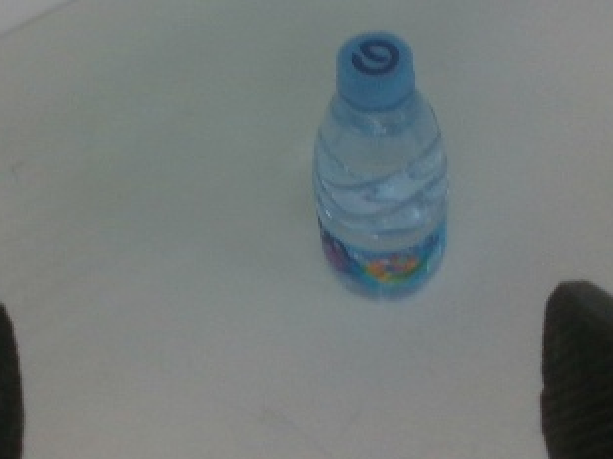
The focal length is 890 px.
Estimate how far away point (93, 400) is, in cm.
45.9
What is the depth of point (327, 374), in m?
0.449
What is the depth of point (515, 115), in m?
0.528
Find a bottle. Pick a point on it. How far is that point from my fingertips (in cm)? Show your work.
Where the fingertips would meet: at (285, 364), depth ≈ 11.9 cm
Bottle: at (382, 188), depth ≈ 38.8 cm
Ahead = object depth - fingertip depth = 38.8 - 11.9 = 26.9 cm
Right of the fingertips ≈ 5.1 cm
Down from the fingertips ≈ -0.6 cm
Distance = √(ahead² + right² + down²) = √(26.9² + 5.1² + (-0.6)²) = 27.4 cm
